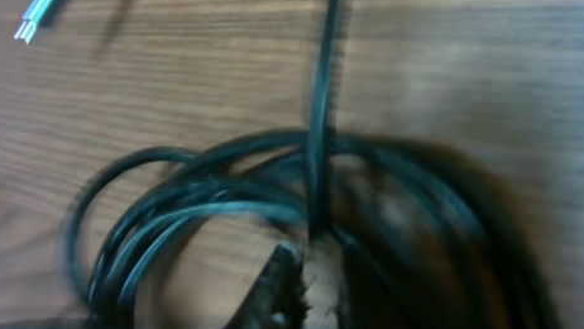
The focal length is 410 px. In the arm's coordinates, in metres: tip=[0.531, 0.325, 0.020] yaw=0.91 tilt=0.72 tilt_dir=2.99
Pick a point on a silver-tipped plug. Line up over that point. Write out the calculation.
Silver-tipped plug: pixel (44, 3)
Going straight down, the gripper lands at: (347, 257)
Offset right in the image ≈ -0.161 m
Offset up in the image ≈ 0.106 m
Image right, in the arm's axes = (cos(yaw), sin(yaw)) = (cos(0.91), sin(0.91)) = (0.614, 0.790)
Image up, in the arm's axes = (-sin(yaw), cos(yaw)) = (-0.790, 0.614)
Move = offset right · image right + offset up · image up = -0.161 · (0.614, 0.790) + 0.106 · (-0.790, 0.614) = (-0.183, -0.062) m
Target = tip + move = (0.531, 0.325) + (-0.183, -0.062) = (0.348, 0.263) m
Length of the move = √((-0.183)² + (-0.062)²) = 0.193 m
Lined up already (within 0.02 m)? 0.193 ≥ 0.02, so no
